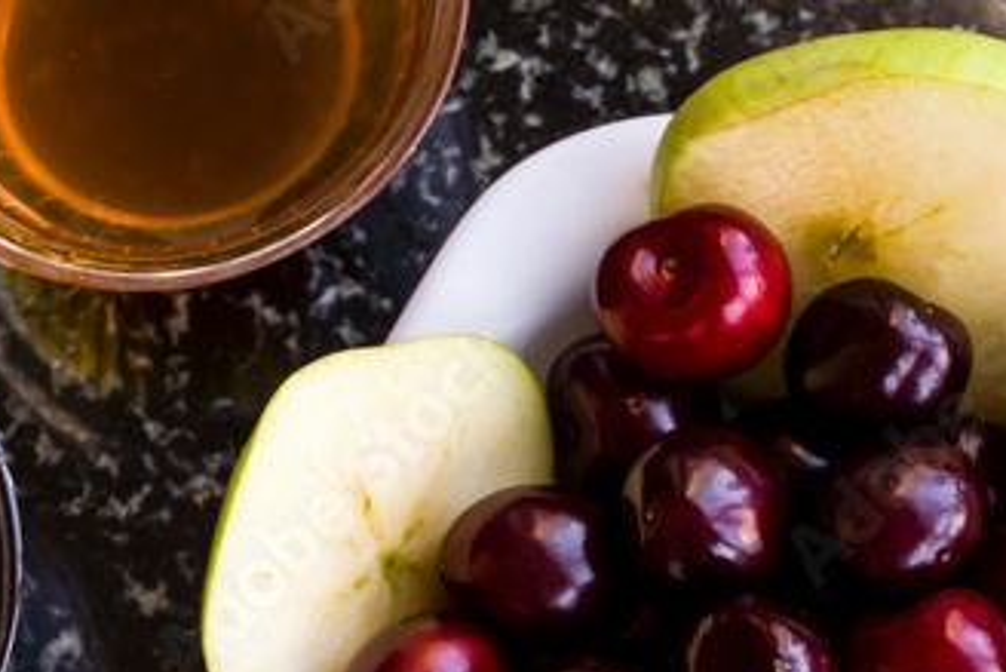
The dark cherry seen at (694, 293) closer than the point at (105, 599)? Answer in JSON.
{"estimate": true}
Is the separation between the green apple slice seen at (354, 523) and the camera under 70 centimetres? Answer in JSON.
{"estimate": true}
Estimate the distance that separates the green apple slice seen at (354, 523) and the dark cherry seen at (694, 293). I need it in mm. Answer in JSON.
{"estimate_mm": 55}
